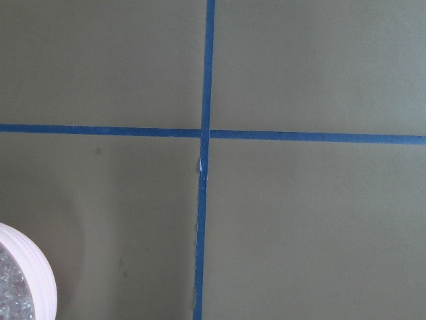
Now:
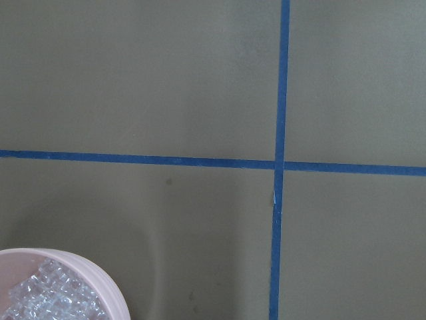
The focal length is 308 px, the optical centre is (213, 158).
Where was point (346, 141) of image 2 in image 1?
[268, 110]
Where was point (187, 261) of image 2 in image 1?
[116, 228]
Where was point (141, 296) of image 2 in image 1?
[71, 264]
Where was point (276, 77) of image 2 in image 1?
[202, 47]
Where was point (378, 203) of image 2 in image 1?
[296, 168]
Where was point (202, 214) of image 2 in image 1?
[130, 182]
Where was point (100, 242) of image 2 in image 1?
[30, 212]
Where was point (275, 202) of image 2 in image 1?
[201, 169]
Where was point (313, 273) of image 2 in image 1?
[236, 235]
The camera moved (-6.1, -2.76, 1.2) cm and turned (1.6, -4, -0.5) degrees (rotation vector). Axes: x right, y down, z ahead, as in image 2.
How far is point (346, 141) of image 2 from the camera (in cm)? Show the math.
Match in image 1: (268, 110)
Lens distortion: small
With the camera's turn undone = (268, 110) rotated by (-1.6, 4, 0.5) degrees = (291, 119)
Parallax in x = 291 - 346 = -55 px
Pixels from centre = 291 - 213 = 78 px
Depth = (focal length * move right - pixels from centre * move ahead) / parallax = (308 * (-6.1) - 78 * 1.2) / (-55) = (-1878.8 - 93.6) / (-55) = -1972.4 / (-55) = 35.9 cm
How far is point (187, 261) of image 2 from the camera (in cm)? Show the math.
Match in image 1: (116, 228)
Lens distortion: small
With the camera's turn undone = (116, 228) rotated by (-1.6, 4, 0.5) degrees = (138, 235)
Parallax in x = 138 - 187 = -49 px
Pixels from centre = 138 - 213 = -75 px
Depth = (focal length * move right - pixels from centre * move ahead) / parallax = (308 * (-6.1) - (-75) * 1.2) / (-49) = (-1878.8 - (-90)) / (-49) = -1788.8 / (-49) = 36.5 cm
